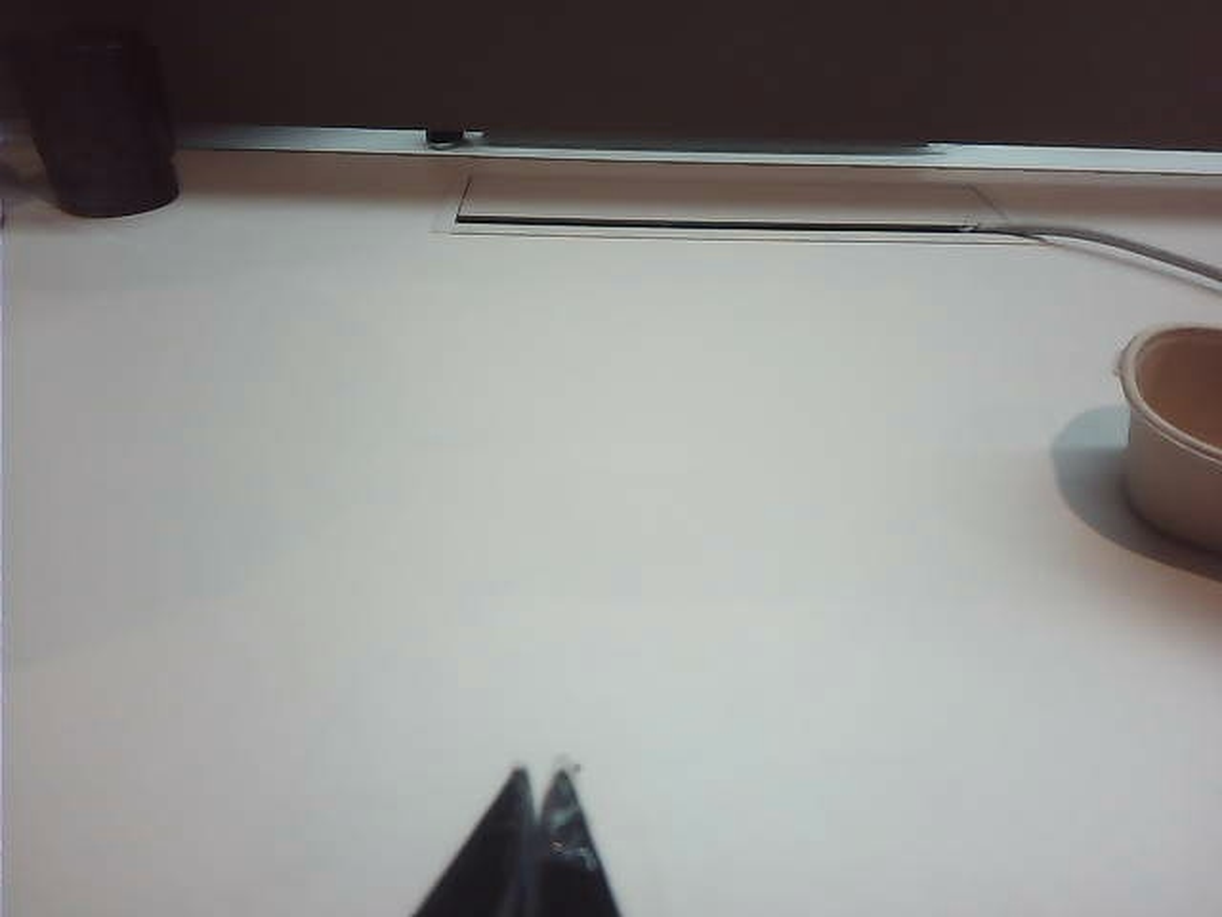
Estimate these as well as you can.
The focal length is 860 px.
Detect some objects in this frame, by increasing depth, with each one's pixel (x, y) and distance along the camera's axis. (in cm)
1. beige bowl: [1171, 375], 36.0 cm
2. black cup: [94, 100], 52.9 cm
3. gray cable: [1192, 266], 54.0 cm

